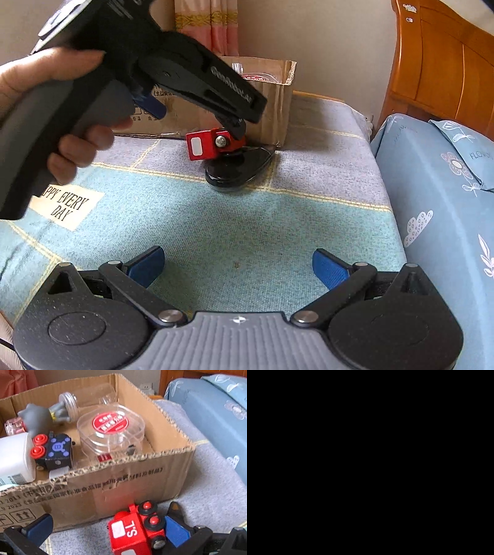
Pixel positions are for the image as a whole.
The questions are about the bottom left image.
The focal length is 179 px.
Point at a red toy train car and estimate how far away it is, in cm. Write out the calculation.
Pixel: (132, 536)
Opposite edges: (110, 541), (165, 523)
Size in the image = √((165 - 110)² + (541 - 523)²) = 58 px
Physical size ≈ 4.8 cm
Distance = focal length · physical size / size in the image = 179 · 4.8 / 58 = 14.8 cm
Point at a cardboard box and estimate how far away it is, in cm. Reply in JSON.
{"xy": [86, 488], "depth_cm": 13.7}
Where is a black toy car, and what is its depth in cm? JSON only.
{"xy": [56, 452], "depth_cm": 19.6}
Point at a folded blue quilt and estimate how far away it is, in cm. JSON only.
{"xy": [242, 446], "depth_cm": 45.6}
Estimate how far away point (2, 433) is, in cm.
29.2
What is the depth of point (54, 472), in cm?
19.8
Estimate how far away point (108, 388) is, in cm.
32.2
